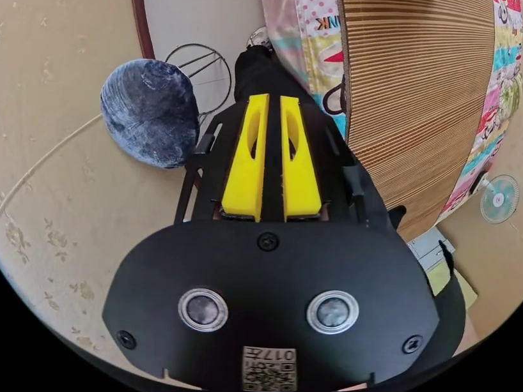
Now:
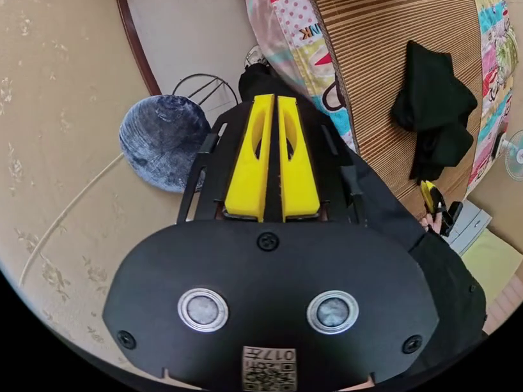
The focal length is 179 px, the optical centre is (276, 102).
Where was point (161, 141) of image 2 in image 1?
[142, 109]
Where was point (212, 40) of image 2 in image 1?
[218, 12]
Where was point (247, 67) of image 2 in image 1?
[248, 47]
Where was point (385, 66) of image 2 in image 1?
[395, 79]
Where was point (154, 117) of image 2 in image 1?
[138, 82]
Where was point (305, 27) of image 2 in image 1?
[323, 16]
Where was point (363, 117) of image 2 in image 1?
[361, 127]
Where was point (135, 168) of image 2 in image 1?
[111, 132]
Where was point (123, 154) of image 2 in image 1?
[101, 115]
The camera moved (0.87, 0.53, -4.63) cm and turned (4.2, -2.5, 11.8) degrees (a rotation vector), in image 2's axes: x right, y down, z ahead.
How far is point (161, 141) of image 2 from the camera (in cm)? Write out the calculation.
Match in image 1: (142, 109)
Lens distortion: too large to triangulate
Estimated depth ≈ 52.7 cm
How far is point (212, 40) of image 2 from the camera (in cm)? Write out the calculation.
Match in image 1: (218, 12)
Lens distortion: too large to triangulate
Estimated depth ≈ 99.8 cm
